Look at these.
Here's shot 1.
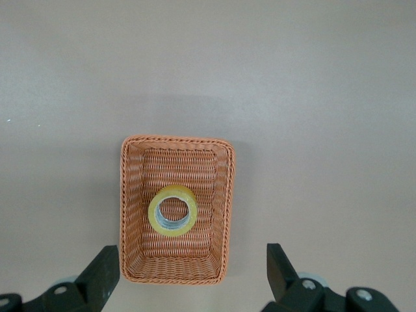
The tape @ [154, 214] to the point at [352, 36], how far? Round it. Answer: 60 centimeters
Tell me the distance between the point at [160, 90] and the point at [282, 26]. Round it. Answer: 31 centimeters
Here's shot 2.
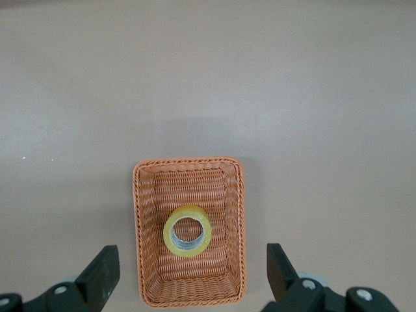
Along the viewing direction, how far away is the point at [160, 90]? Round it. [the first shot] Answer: 58 centimeters
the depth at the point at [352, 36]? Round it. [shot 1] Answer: 57 centimeters
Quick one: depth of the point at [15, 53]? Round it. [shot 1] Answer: 56 centimeters
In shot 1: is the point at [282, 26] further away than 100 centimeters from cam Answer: no
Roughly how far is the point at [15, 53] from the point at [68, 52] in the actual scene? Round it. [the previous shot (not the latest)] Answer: 12 centimeters
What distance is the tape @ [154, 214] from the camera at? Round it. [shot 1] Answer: 56 centimeters
